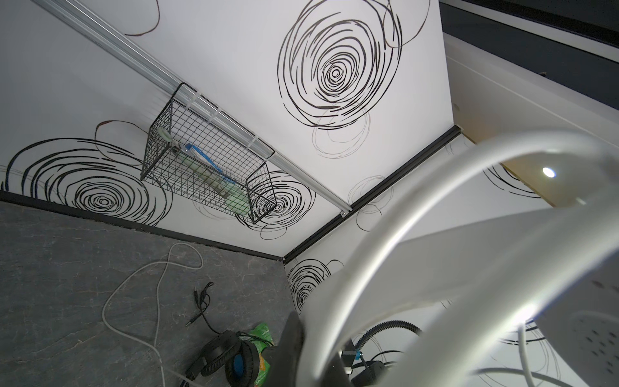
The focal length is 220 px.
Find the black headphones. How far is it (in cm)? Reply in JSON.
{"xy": [230, 351], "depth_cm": 53.4}
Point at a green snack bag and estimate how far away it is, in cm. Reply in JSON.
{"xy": [261, 331], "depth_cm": 71.7}
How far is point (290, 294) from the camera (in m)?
0.979
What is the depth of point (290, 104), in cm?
56.3
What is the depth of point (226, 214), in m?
0.785
